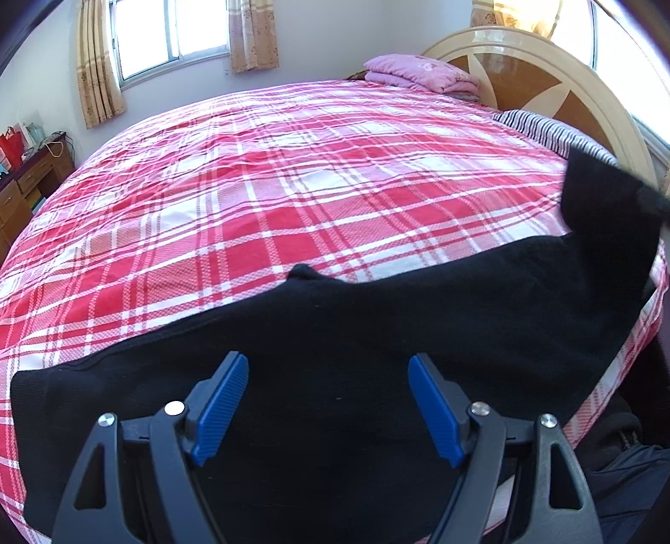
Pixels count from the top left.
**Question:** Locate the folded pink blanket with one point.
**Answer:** (424, 73)

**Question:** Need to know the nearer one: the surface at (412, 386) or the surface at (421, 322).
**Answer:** surface at (412, 386)

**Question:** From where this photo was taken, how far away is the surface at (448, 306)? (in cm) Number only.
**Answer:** 15.2

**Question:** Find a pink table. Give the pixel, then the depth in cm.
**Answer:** Pink table not found.

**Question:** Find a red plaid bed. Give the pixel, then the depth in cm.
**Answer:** (292, 188), 26.1 cm

